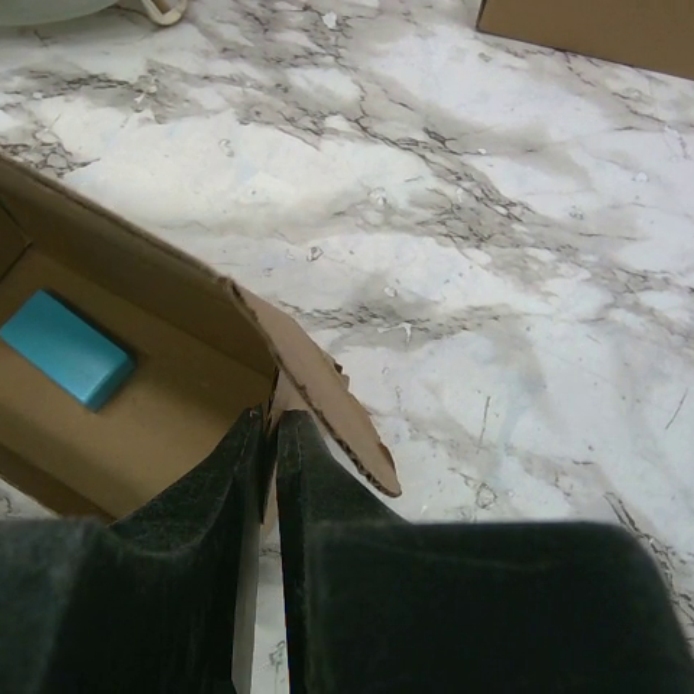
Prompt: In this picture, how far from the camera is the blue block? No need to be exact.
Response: Around 10 inches.

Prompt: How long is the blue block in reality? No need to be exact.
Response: Around 2 inches.

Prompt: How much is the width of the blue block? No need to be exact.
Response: Around 1 inch.

